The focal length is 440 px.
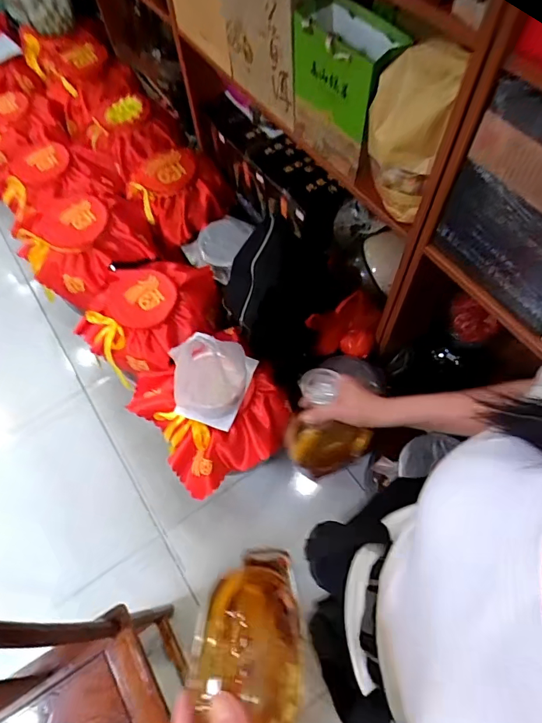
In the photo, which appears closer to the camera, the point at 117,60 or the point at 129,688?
the point at 129,688

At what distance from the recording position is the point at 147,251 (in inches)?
50.83

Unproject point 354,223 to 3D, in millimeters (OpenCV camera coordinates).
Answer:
(236, -391, 1231)

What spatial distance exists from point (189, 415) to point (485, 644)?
845 millimetres

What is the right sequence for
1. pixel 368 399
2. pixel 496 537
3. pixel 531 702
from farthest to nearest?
pixel 368 399, pixel 496 537, pixel 531 702

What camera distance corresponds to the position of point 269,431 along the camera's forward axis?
106.2cm

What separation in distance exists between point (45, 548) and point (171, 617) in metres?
0.390

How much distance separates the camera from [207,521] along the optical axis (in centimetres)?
131.3

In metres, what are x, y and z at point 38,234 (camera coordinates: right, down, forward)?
(-0.654, -0.357, 1.227)

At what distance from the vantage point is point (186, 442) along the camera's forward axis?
104.8 cm

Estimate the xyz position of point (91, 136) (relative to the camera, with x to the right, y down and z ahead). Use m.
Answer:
(-0.581, -0.729, 1.413)

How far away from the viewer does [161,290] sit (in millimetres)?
1202

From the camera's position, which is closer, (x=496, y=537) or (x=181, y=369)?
(x=496, y=537)

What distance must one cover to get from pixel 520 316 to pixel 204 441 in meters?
0.700

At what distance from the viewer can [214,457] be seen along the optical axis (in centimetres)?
103.8

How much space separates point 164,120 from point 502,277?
1.184 metres

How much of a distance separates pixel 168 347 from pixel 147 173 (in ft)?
1.898

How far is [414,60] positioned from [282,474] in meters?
1.078

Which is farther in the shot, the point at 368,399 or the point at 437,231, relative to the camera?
the point at 437,231

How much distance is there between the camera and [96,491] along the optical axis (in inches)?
50.08

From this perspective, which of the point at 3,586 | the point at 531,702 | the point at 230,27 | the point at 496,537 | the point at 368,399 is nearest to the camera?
the point at 531,702

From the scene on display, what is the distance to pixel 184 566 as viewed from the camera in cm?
127.8

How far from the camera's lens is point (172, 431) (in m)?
1.072
